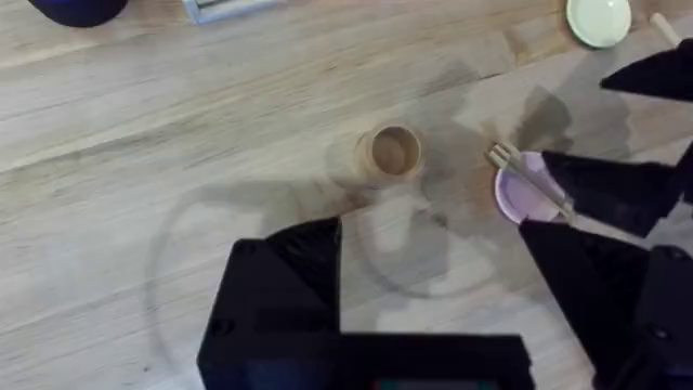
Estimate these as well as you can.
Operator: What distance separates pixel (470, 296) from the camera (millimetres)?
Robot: 412 millimeters
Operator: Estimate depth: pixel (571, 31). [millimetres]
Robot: 449 millimeters
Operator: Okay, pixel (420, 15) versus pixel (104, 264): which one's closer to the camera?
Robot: Pixel (104, 264)
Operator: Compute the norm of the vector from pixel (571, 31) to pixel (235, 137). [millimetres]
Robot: 392 millimeters
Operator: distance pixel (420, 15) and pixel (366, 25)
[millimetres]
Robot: 61 millimeters
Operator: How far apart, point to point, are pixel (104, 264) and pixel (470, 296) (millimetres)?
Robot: 359 millimeters
